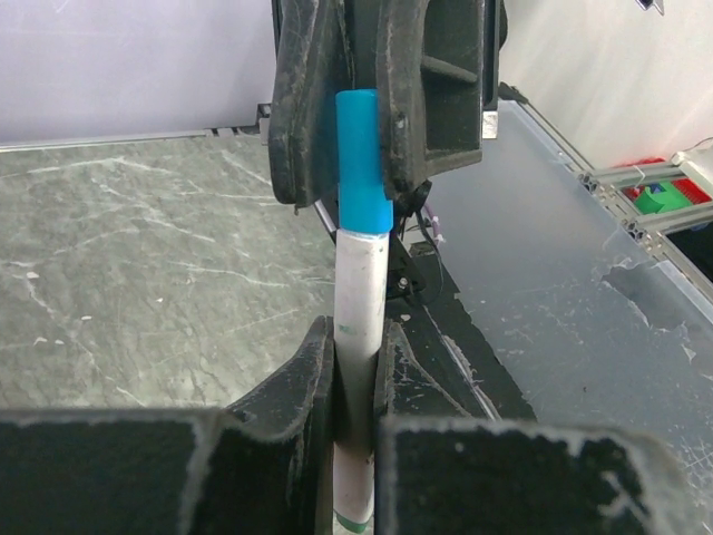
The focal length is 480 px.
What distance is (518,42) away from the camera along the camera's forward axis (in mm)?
1126

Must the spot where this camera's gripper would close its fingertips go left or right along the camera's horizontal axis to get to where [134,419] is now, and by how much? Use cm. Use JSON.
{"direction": "left", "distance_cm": 1.8}

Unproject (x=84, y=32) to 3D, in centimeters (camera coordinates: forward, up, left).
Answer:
(57.7, 27.5, 31.8)

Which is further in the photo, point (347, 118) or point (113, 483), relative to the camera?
point (347, 118)

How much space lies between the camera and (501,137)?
870 millimetres

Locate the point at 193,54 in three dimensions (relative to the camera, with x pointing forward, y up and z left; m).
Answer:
(0.649, 0.283, 0.216)

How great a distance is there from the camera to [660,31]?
139.9 centimetres

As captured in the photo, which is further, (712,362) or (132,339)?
(712,362)

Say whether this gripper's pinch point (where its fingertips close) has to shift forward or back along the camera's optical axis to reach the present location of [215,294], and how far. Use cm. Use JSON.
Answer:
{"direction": "forward", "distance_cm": 37.4}

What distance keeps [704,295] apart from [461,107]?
0.768m

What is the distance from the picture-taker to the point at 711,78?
70.80 inches

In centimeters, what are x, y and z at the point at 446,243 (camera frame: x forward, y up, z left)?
(65.3, 3.3, -12.3)

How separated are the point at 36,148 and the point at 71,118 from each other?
73mm

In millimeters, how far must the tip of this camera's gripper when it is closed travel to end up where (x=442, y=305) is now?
443

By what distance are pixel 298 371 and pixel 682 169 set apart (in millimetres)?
1078

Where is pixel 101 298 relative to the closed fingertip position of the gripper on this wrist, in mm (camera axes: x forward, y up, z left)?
(342, -12, 256)

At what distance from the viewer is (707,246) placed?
2.858ft

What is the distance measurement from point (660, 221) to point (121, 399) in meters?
0.841

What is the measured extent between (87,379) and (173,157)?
31.8cm

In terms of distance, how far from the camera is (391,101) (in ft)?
0.297

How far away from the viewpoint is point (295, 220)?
0.621m

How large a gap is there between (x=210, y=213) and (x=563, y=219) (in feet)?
1.756

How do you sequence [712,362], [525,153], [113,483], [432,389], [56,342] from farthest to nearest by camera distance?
1. [525,153]
2. [712,362]
3. [56,342]
4. [432,389]
5. [113,483]

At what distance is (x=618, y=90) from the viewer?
1542 millimetres

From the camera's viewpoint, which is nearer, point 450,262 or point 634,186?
point 450,262

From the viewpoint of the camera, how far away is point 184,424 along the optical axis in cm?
3.6

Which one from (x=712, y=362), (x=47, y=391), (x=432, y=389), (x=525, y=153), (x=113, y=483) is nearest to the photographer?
(x=113, y=483)
